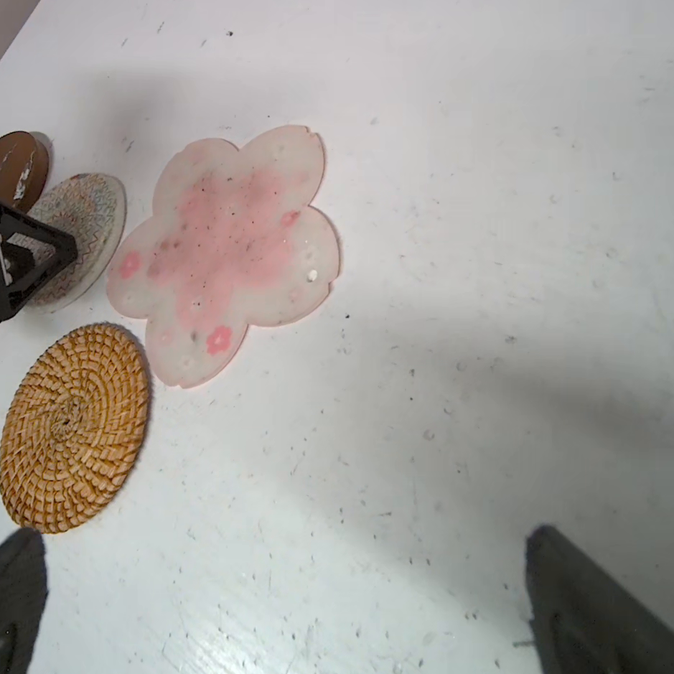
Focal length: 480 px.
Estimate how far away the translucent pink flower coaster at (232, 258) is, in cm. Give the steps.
True size ≈ 14.1 cm
Edges: (121, 313), (320, 182)
Size in pixels = √((320 − 121)² + (313 − 182)²) = 238 px
Depth = focal length × true size / size in pixels = 480 × 14.1 / 238 = 28.4 cm
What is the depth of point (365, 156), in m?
0.262
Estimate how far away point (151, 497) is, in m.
0.238
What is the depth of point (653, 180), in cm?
19.5
